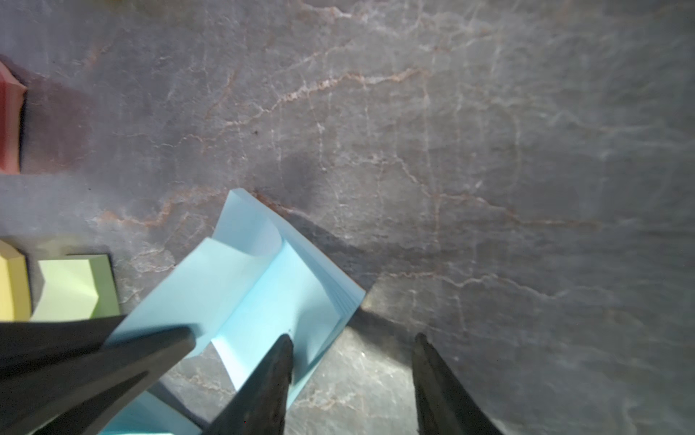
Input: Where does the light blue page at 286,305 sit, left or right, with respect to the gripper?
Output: left
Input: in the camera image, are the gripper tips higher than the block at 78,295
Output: no
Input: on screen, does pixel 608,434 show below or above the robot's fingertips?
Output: below
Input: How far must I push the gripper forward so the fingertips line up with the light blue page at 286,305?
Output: ~0.9 in
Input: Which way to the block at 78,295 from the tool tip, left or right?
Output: left
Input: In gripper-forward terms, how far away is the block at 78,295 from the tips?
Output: ~2.7 in
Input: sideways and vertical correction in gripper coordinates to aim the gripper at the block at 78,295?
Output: 7.7 in to the left and 1.6 in down
